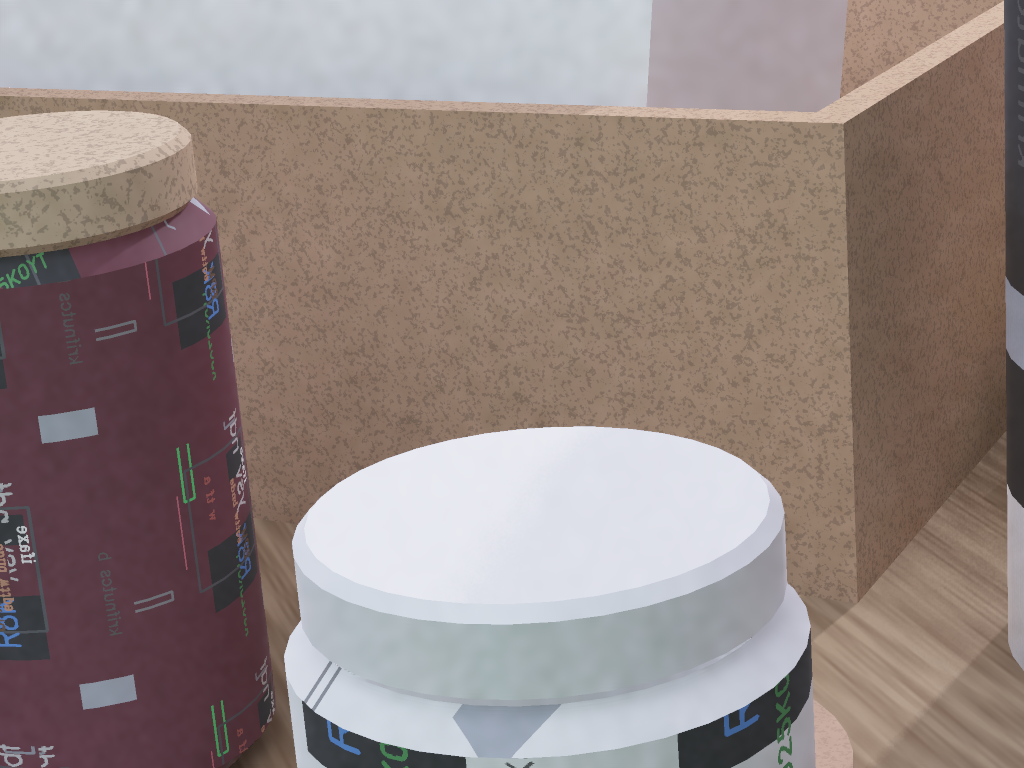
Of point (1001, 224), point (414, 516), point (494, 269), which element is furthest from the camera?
point (1001, 224)

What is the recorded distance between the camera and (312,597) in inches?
12.08

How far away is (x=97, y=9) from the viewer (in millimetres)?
631

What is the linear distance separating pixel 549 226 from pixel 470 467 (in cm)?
21.6

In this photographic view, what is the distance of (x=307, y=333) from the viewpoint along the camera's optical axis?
594 millimetres

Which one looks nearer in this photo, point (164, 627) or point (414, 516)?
point (414, 516)

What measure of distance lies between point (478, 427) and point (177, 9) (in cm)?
15.1

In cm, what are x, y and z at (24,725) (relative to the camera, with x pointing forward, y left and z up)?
(45.4, 10.1, -7.1)

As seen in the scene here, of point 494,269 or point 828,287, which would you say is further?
point 494,269

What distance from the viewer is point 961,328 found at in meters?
0.59

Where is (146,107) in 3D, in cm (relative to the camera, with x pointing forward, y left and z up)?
(59.5, 9.9, 7.5)

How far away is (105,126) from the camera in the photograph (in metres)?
0.47

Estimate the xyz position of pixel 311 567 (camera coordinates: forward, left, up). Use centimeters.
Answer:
(30.7, 2.8, -2.6)

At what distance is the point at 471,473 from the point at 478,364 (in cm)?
23.6

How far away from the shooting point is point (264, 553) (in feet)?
1.96

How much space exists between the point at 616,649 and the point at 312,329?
314mm

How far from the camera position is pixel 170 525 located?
45.0 centimetres

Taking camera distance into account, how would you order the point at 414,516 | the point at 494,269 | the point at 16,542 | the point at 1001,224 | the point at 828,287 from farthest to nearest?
1. the point at 1001,224
2. the point at 494,269
3. the point at 828,287
4. the point at 16,542
5. the point at 414,516

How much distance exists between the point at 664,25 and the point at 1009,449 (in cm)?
14.5

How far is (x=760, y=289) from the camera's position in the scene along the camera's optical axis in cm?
52.4

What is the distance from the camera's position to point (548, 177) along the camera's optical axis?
54.2 centimetres

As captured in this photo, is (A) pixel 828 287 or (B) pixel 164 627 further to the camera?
(A) pixel 828 287

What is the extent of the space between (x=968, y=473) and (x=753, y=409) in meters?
0.10
